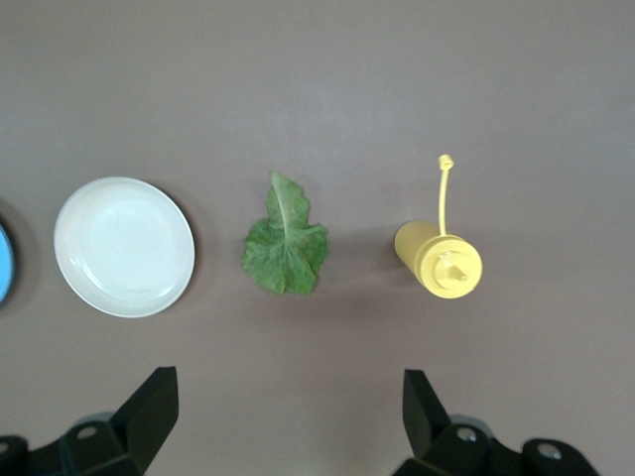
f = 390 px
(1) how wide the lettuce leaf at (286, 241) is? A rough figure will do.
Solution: 109 millimetres
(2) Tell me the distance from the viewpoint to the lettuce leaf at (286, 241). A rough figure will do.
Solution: 528 millimetres
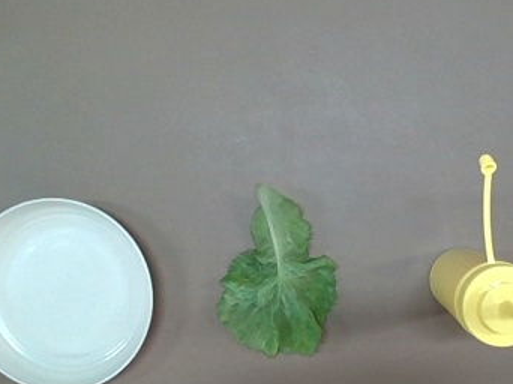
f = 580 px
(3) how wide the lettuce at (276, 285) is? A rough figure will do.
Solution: 110 millimetres
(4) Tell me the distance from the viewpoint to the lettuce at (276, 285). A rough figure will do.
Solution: 580 millimetres
